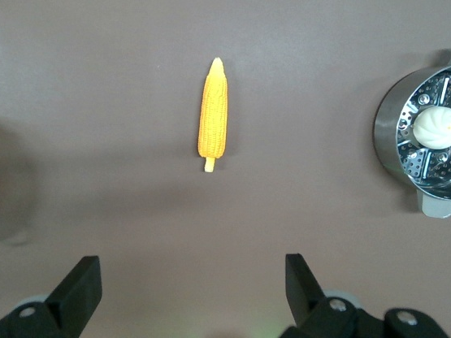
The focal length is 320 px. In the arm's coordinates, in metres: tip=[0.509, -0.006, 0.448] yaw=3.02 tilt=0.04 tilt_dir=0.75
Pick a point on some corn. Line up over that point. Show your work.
Corn: pixel (214, 114)
Spot straight below the gripper: (212, 144)
Gap right in the picture ≈ 0.003 m
Gap up in the picture ≈ 0.054 m
Picture right, in the arm's axes = (cos(yaw), sin(yaw)) = (cos(3.02), sin(3.02)) = (-0.993, 0.121)
Picture up, in the arm's axes = (-sin(yaw), cos(yaw)) = (-0.121, -0.993)
Move = gap right × picture right + gap up × picture up = 0.003 × (-0.993, 0.121) + 0.054 × (-0.121, -0.993) = (-0.010, -0.053) m
Goal = tip + move = (0.509, -0.006) + (-0.010, -0.053) = (0.499, -0.059) m
Distance to move = √((-0.010)² + (-0.053)²) = 0.054 m
Already lined up (within 0.02 m)? 0.054 ≥ 0.02, so no
